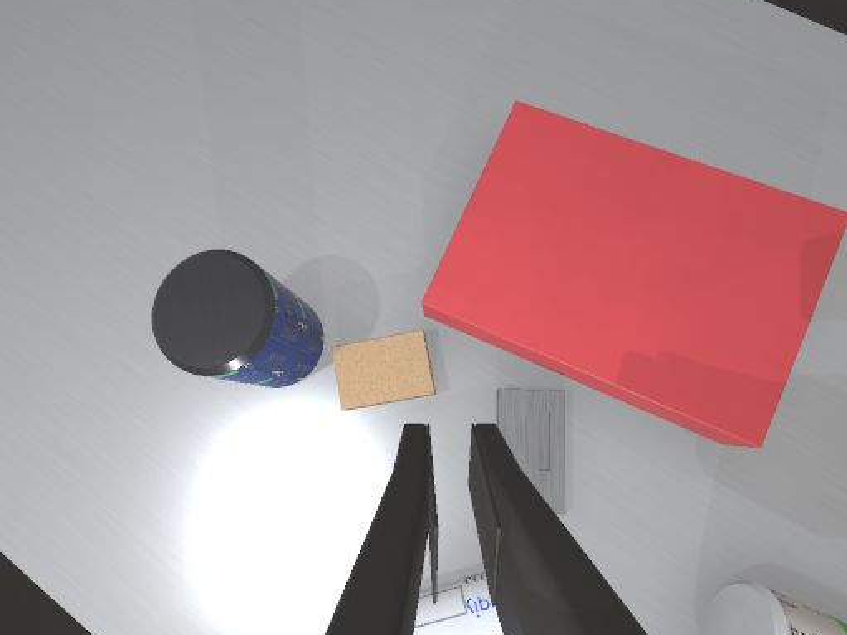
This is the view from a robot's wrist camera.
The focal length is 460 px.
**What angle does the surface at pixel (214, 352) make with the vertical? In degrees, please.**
about 90°

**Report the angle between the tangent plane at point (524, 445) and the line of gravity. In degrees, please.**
about 90°

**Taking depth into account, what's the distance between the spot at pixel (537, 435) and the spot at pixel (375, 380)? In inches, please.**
about 5 in

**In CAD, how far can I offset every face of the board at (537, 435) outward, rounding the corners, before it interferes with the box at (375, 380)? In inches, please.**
about 2 in

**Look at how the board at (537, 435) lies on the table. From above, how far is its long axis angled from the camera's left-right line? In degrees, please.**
about 88°

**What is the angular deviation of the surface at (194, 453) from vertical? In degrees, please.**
about 90°

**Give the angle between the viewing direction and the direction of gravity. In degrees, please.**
about 13°

